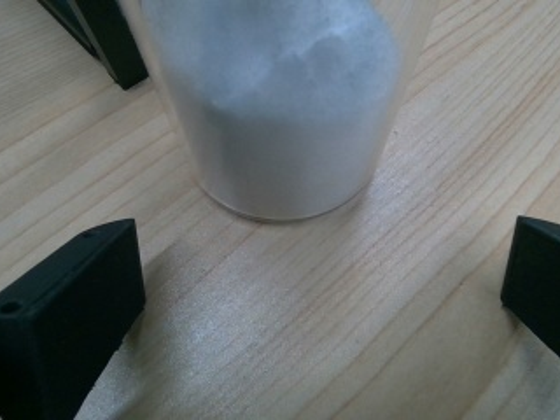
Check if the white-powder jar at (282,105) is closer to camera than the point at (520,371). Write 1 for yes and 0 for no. 1
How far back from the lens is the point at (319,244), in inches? 5.3 inches.
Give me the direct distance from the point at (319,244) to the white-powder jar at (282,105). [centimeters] 6.3 centimeters.
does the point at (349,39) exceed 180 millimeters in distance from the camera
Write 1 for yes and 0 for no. 0
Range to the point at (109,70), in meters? 0.166 meters.
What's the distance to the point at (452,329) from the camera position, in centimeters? 12.1 centimeters.
